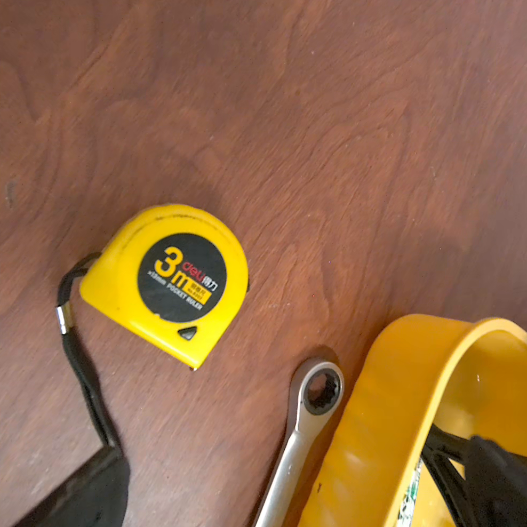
Which would be the incorrect pick if the instruction was 'take the one on the left in this view', the silver wrench at pixel x=317, y=384 or the tape measure at pixel x=167, y=277?
Options: the silver wrench | the tape measure
=> the silver wrench
If the wrist camera were rolled a full turn about its viewing axis before the shot, which side of the silver wrench at pixel x=317, y=384 would the tape measure at pixel x=167, y=277 appear on, right or left?
Options: left | right
=> left
Compared with the silver wrench at pixel x=317, y=384, does the tape measure at pixel x=167, y=277 need the focus ring turned more toward minimum focus?
Options: yes | no
=> yes
